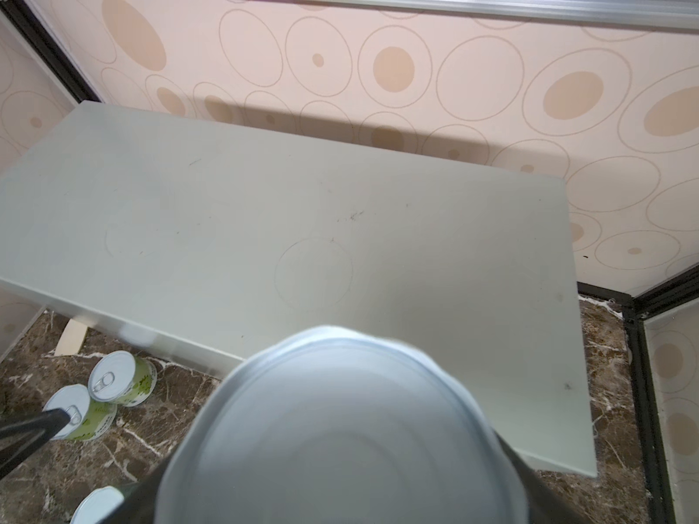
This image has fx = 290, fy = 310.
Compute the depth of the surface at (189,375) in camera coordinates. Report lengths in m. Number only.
0.528

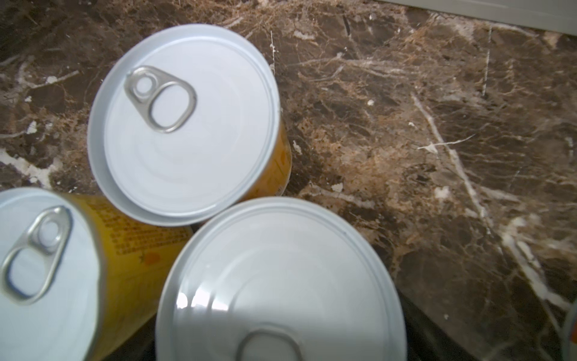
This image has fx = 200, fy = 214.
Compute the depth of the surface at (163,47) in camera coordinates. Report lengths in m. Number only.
0.084

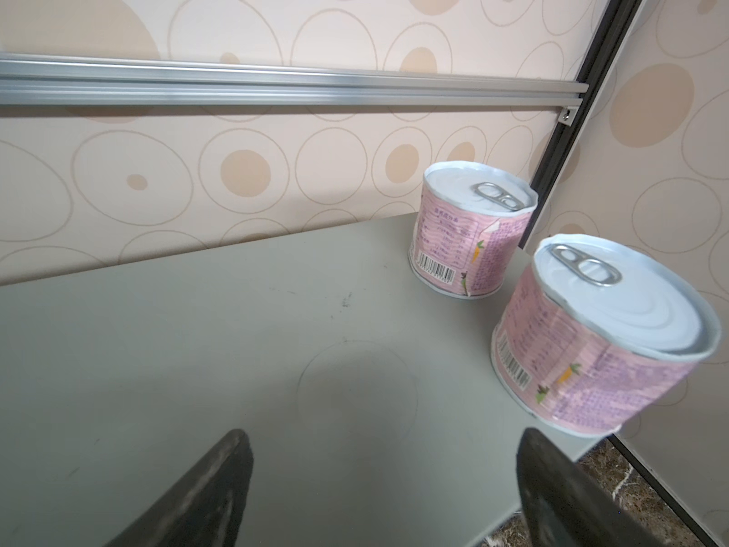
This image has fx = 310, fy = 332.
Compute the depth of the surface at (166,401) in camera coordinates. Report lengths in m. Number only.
0.144

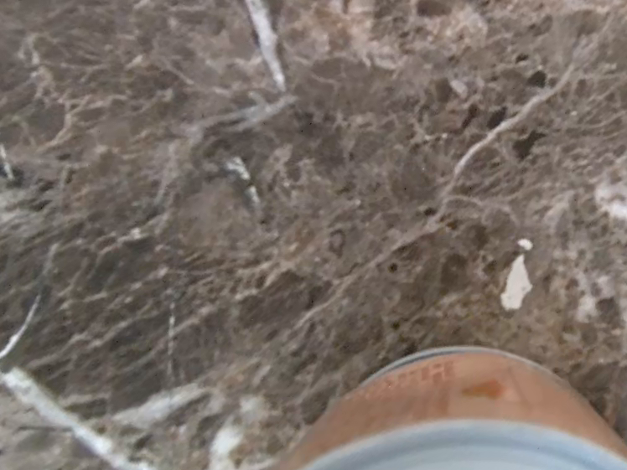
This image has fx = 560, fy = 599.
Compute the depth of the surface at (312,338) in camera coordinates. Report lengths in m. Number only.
0.130

